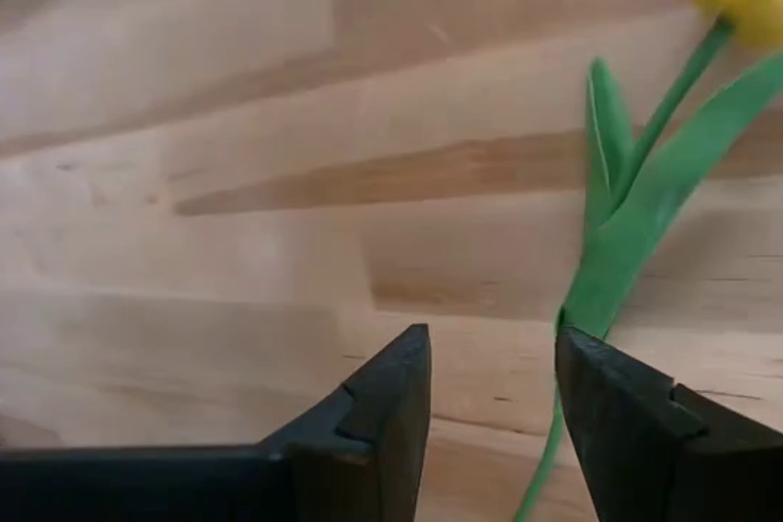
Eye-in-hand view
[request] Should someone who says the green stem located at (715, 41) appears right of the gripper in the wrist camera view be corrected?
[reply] no
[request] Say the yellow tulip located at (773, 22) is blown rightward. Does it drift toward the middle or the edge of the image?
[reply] the edge
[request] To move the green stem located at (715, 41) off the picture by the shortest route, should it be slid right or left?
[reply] right
